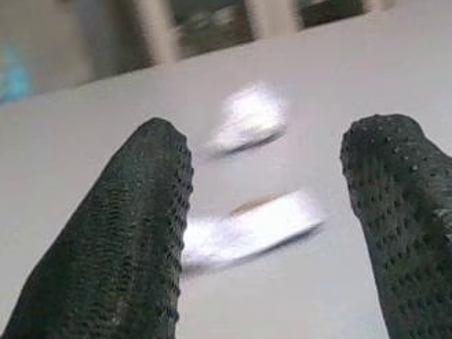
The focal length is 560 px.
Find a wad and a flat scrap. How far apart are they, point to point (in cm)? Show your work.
Wad: pixel (245, 119), depth ≈ 44.7 cm
Flat scrap: pixel (255, 229), depth ≈ 31.5 cm
Gap across the image ≈ 5.7 cm
Depth gap = 44.7 − 31.5 = 13.2 cm
Distance = √(gap across the image² + depth gap²) = √(5.7² + 13.2²) = 14.4 cm
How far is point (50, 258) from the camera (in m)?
0.066
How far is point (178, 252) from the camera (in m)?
0.082
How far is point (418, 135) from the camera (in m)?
0.087
